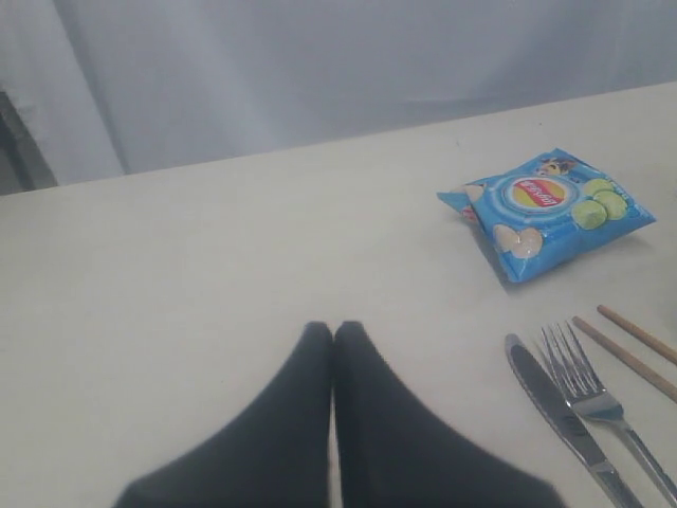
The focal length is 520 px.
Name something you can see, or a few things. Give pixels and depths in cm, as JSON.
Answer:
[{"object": "bag", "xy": [545, 206], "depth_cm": 40.4}, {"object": "knife", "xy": [556, 406], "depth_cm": 29.6}]

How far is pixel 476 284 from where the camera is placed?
0.394 m

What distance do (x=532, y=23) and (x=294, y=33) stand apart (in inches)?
16.22

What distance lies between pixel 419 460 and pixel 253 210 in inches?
19.36

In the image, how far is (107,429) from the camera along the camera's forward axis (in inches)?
12.78

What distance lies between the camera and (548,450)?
0.278m

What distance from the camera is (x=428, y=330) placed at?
36.2 centimetres

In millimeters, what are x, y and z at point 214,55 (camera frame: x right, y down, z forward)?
(-201, -288, 862)

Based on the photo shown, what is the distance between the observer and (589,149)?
1.852ft

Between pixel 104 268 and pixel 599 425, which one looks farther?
pixel 104 268

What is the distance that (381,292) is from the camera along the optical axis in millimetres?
403

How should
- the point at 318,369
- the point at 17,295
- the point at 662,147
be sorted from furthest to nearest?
the point at 662,147
the point at 17,295
the point at 318,369

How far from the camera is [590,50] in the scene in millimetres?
946

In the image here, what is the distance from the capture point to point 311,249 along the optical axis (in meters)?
0.466

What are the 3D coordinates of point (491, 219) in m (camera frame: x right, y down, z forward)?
(0.123, -0.009, 0.414)

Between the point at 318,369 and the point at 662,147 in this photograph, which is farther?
the point at 662,147

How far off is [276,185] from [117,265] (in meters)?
0.186

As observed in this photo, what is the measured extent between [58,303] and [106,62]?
571 millimetres
